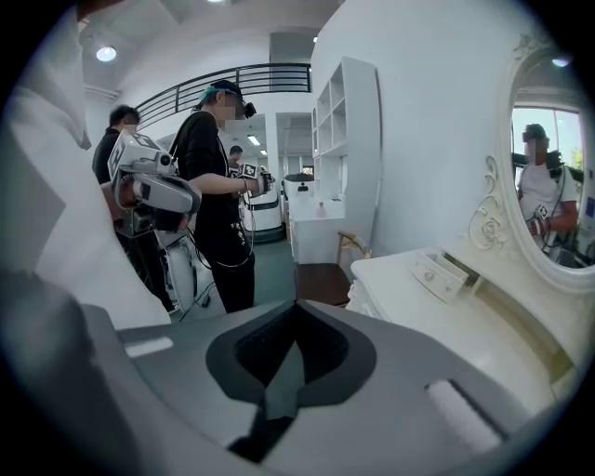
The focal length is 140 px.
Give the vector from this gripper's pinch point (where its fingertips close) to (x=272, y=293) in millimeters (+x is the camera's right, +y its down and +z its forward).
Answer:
(-241, 554, 1267)

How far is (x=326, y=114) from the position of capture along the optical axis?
1168 millimetres

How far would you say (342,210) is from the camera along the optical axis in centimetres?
108.9

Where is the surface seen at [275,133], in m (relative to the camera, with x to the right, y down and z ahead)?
(-0.409, -1.952, 2.349)

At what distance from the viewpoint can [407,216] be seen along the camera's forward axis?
0.691m

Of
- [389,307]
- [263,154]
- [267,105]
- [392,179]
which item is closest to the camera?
[389,307]

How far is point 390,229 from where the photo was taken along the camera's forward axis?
2.793ft

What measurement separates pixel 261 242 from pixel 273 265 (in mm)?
735

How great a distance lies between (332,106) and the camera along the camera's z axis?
2.868ft

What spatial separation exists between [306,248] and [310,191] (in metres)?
1.405

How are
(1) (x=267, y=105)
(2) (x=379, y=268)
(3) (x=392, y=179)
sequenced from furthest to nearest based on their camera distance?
(1) (x=267, y=105)
(3) (x=392, y=179)
(2) (x=379, y=268)

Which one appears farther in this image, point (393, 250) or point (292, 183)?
point (292, 183)

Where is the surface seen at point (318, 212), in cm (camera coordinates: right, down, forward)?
(15.6, -16.1, 100.5)

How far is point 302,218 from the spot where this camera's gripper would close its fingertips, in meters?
0.908

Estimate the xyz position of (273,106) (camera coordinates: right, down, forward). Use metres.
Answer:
(-0.440, -2.443, 2.105)

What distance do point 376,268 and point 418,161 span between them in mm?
612

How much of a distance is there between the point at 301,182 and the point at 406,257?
1910mm

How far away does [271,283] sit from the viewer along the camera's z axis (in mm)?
1514

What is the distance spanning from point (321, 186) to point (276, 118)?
6.363ft

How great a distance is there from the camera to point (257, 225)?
229.1cm

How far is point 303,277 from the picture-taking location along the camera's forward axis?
0.965m

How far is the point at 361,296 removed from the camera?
42.8 centimetres

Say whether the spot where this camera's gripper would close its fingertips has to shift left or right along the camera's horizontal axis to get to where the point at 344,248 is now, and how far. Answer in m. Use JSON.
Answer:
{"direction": "right", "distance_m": 0.333}

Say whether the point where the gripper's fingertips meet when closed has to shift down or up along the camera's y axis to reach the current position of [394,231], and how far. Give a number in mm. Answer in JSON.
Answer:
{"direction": "up", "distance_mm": 76}

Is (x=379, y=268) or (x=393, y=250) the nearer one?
(x=379, y=268)

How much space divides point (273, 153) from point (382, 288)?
2865 millimetres
